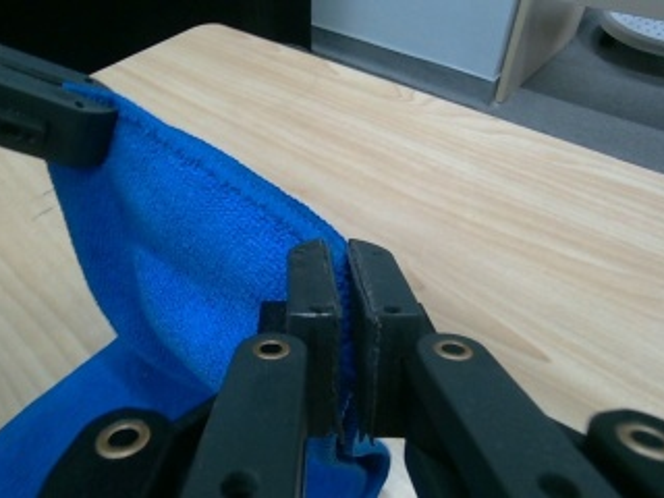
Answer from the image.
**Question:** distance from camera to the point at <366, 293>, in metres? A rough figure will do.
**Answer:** 0.08 meters

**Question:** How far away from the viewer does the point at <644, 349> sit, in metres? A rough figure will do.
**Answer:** 0.24 meters

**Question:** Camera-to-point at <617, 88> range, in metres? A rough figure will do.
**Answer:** 1.50 meters

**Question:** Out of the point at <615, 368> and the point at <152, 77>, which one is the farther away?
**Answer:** The point at <152, 77>

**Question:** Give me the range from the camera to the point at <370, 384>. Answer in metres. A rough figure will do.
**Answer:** 0.08 meters

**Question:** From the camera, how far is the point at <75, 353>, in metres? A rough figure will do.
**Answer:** 0.24 meters

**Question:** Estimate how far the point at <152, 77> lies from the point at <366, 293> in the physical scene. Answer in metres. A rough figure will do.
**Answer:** 0.45 meters

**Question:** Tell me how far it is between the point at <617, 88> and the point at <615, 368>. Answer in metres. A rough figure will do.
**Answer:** 1.59 meters

